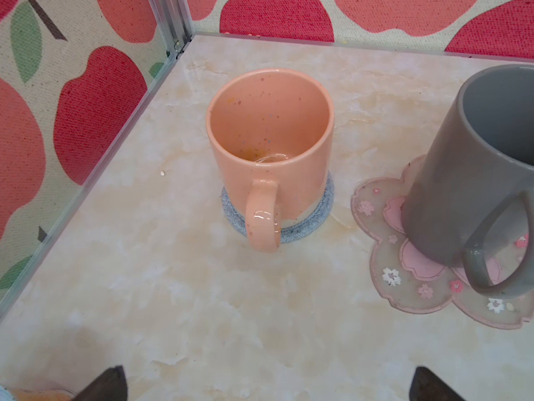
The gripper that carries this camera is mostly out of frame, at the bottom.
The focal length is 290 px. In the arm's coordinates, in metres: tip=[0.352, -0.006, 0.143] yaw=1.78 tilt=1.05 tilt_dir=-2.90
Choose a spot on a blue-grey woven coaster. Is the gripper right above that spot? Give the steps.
Blue-grey woven coaster: pixel (300, 230)
Where the gripper would land: (281, 399)
Offset right in the image ≈ 0.021 m
Offset up in the image ≈ 0.120 m
Image right, in the arm's axes = (cos(yaw), sin(yaw)) = (cos(1.78), sin(1.78)) = (-0.208, 0.978)
Image up, in the arm's axes = (-sin(yaw), cos(yaw)) = (-0.978, -0.208)
Move = offset right × image right + offset up × image up = 0.021 × (-0.208, 0.978) + 0.120 × (-0.978, -0.208) = (-0.122, -0.004) m
New position = tip + move = (0.352, -0.006) + (-0.122, -0.004) = (0.230, -0.010) m
Distance to move = √((-0.122)² + (-0.004)²) = 0.122 m
Lined up (within 0.02 m)? 0.122 ≥ 0.02, so no
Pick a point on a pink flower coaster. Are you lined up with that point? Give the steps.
Pink flower coaster: pixel (420, 286)
Where the gripper would land: (281, 399)
Offset right in the image ≈ 0.112 m
Offset up in the image ≈ 0.069 m
Image right, in the arm's axes = (cos(yaw), sin(yaw)) = (cos(1.78), sin(1.78)) = (-0.208, 0.978)
Image up, in the arm's axes = (-sin(yaw), cos(yaw)) = (-0.978, -0.208)
Move = offset right × image right + offset up × image up = 0.112 × (-0.208, 0.978) + 0.069 × (-0.978, -0.208) = (-0.091, 0.095) m
New position = tip + move = (0.352, -0.006) + (-0.091, 0.095) = (0.261, 0.089) m
Distance to move = √((-0.091)² + 0.095²) = 0.132 m
Lined up (within 0.02 m)? 0.132 ≥ 0.02, so no
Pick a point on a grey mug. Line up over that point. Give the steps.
Grey mug: pixel (532, 136)
Where the gripper would land: (281, 399)
Offset right in the image ≈ 0.176 m
Offset up in the image ≈ 0.136 m
Image right, in the arm's axes = (cos(yaw), sin(yaw)) = (cos(1.78), sin(1.78)) = (-0.208, 0.978)
Image up, in the arm's axes = (-sin(yaw), cos(yaw)) = (-0.978, -0.208)
Move = offset right × image right + offset up × image up = 0.176 × (-0.208, 0.978) + 0.136 × (-0.978, -0.208) = (-0.170, 0.144) m
New position = tip + move = (0.352, -0.006) + (-0.170, 0.144) = (0.182, 0.138) m
Distance to move = √((-0.170)² + 0.144²) = 0.223 m
Lined up to begin with (within 0.02 m)? 0.223 ≥ 0.02, so no
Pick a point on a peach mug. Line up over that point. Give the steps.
Peach mug: pixel (271, 111)
Where the gripper would land: (281, 399)
Offset right in the image ≈ 0.001 m
Offset up in the image ≈ 0.193 m
Image right, in the arm's axes = (cos(yaw), sin(yaw)) = (cos(1.78), sin(1.78)) = (-0.208, 0.978)
Image up, in the arm's axes = (-sin(yaw), cos(yaw)) = (-0.978, -0.208)
Move = offset right × image right + offset up × image up = 0.001 × (-0.208, 0.978) + 0.193 × (-0.978, -0.208) = (-0.189, -0.039) m
New position = tip + move = (0.352, -0.006) + (-0.189, -0.039) = (0.163, -0.045) m
Distance to move = √((-0.189)² + (-0.039)²) = 0.193 m
Lined up to begin with (within 0.02 m)? 0.193 ≥ 0.02, so no
